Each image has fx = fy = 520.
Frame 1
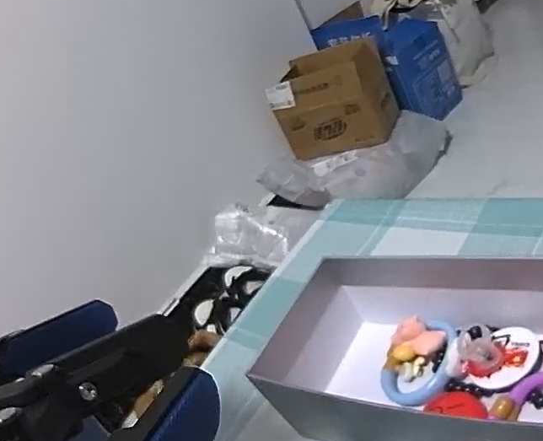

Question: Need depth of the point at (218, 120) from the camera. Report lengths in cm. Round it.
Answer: about 129 cm

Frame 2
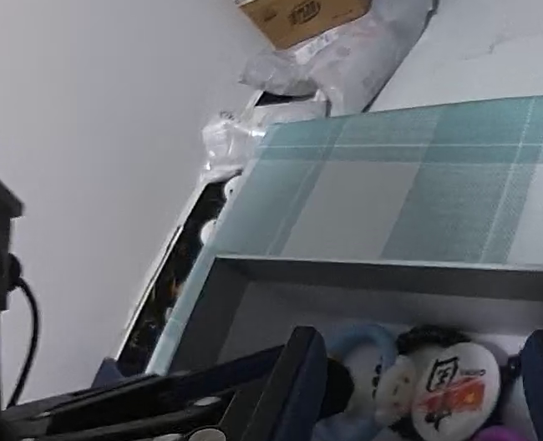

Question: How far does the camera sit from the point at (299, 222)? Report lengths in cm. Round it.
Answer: about 32 cm

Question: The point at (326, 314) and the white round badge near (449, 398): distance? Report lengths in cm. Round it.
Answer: about 9 cm

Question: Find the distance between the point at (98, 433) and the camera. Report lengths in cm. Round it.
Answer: about 13 cm

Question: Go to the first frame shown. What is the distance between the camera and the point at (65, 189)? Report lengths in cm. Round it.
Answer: about 107 cm

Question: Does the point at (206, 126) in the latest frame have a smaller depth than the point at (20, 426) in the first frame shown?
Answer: no

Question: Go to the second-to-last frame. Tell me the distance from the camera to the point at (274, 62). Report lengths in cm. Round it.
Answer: about 139 cm

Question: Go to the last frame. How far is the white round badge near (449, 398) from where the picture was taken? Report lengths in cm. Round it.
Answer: about 17 cm

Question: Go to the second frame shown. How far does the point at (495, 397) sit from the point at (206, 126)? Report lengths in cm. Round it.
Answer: about 111 cm

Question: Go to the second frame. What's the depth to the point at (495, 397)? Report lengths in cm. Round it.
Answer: about 16 cm

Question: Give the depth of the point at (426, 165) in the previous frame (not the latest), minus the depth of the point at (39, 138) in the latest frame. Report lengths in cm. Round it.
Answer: 26 cm

